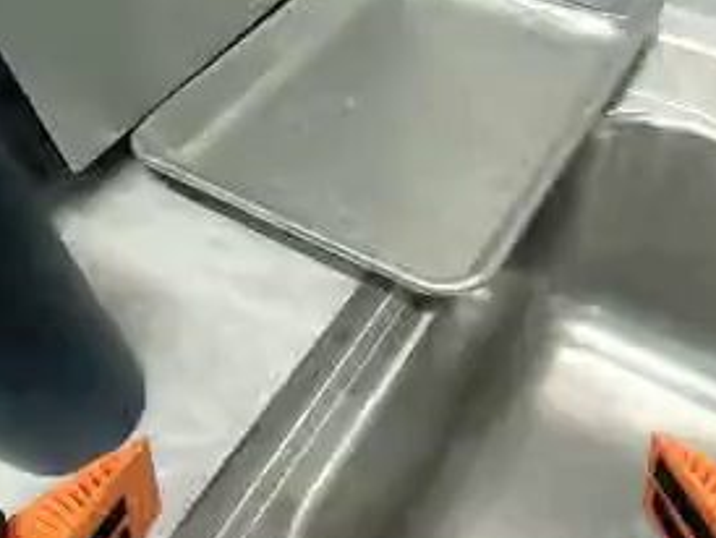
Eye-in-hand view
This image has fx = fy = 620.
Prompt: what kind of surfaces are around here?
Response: it's mostly shiny metal, with a pale flat surface on the left.

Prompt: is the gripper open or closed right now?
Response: it's open, with its two orange fingers spread far apart.

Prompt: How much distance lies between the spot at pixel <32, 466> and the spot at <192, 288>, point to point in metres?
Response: 0.116 meters.

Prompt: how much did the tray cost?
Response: i can't tell what it cost from a photo.

